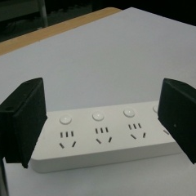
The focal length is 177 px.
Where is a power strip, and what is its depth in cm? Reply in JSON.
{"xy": [113, 136], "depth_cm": 20.9}
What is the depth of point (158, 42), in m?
0.454
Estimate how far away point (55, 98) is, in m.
0.298
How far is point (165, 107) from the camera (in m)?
0.105
